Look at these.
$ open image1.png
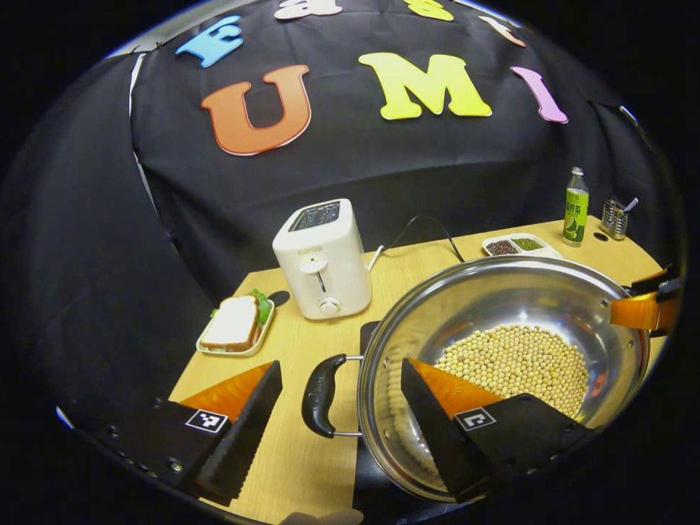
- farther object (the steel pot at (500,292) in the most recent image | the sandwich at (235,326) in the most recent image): the sandwich
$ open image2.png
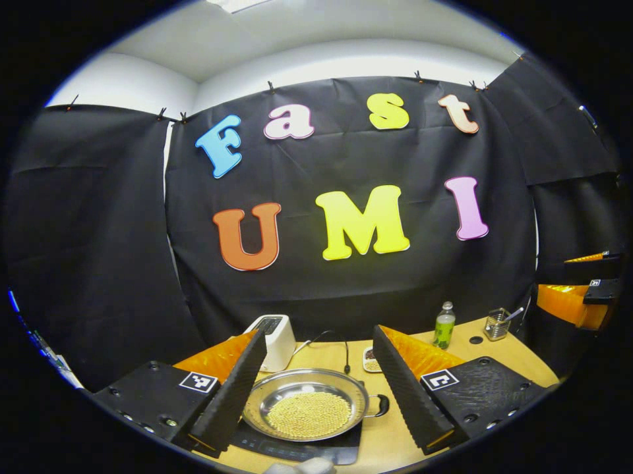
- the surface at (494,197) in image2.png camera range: 64.7 cm
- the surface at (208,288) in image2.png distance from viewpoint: 80.9 cm
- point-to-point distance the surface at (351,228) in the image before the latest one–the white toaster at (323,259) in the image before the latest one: 5.8 cm
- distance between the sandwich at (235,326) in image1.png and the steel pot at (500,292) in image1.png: 35.5 cm
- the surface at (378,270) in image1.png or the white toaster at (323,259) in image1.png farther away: the surface at (378,270) in image1.png
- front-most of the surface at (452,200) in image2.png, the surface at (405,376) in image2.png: the surface at (405,376) in image2.png
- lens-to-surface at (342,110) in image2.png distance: 76.6 cm
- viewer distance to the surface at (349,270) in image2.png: 76.7 cm
